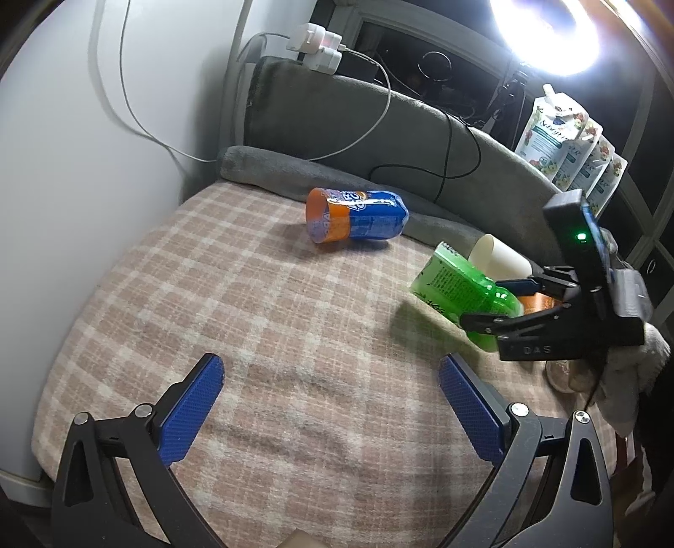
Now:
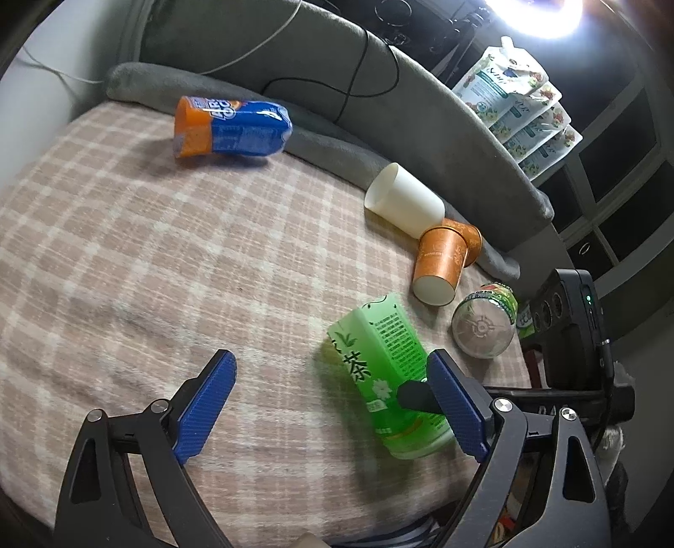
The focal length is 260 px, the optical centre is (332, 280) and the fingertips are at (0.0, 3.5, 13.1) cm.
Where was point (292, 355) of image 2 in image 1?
[439, 402]
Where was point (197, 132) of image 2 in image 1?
[338, 223]
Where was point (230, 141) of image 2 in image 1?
[363, 229]
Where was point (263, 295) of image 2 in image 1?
[412, 358]
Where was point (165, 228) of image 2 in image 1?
[326, 306]
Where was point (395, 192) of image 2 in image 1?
[494, 262]
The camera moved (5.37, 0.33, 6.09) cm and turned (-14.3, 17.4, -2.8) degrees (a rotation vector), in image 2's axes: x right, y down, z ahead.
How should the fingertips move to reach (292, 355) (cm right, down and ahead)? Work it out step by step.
Match in image 1: (439, 402)
Lens distortion: too large to triangulate
Depth ≈ 18.3 cm
Right of the camera ≈ -2.9 cm
Down from the camera ≈ 5.5 cm
From the fingertips = (right, down, depth) − fingertips = (-2.9, 5.5, 18.3) − (0.0, 3.5, 13.1) = (-2.9, 2.0, 5.2) cm
Between the fingers? no
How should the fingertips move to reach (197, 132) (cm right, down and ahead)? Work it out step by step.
Match in image 1: (338, 223)
Lens distortion: too large to triangulate
Depth ≈ 18.2 cm
Right of the camera ≈ -12.0 cm
Down from the camera ≈ -13.2 cm
From the fingertips = (right, down, depth) − fingertips = (-12.0, -13.2, 18.2) − (0.0, 3.5, 13.1) = (-12.0, -16.7, 5.1) cm
Between the fingers? no
